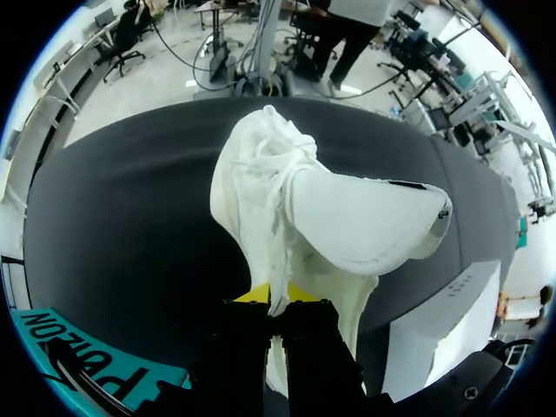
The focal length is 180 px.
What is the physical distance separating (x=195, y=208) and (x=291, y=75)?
1104 mm

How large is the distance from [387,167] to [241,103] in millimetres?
261

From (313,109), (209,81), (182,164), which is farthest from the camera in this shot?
(209,81)

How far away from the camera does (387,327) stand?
20.4cm

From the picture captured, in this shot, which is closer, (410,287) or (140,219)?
(140,219)

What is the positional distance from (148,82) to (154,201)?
196.8 centimetres

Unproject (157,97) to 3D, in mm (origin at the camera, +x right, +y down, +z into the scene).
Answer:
(-1059, -1013, 1097)

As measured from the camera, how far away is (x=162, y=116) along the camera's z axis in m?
0.226

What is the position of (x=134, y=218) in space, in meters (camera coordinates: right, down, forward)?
(-0.191, 0.006, 0.186)

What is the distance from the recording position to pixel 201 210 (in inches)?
8.05

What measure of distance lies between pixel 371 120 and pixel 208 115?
293mm

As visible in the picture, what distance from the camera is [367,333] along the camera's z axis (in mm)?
198

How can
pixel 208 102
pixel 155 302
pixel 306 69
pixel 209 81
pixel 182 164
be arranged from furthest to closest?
pixel 306 69 > pixel 209 81 > pixel 208 102 > pixel 182 164 > pixel 155 302

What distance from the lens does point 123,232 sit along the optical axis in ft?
0.588

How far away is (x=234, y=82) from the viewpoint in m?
0.804

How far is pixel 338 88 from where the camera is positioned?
133.7 centimetres

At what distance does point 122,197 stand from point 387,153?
43.1cm

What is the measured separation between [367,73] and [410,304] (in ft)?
8.357

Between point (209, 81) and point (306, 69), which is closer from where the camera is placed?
point (209, 81)

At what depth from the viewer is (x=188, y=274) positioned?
7.27 inches

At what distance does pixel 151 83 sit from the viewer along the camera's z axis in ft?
3.698

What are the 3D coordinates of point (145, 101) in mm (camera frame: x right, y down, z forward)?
(-1191, -1004, 1073)

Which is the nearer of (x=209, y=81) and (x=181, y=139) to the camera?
(x=181, y=139)
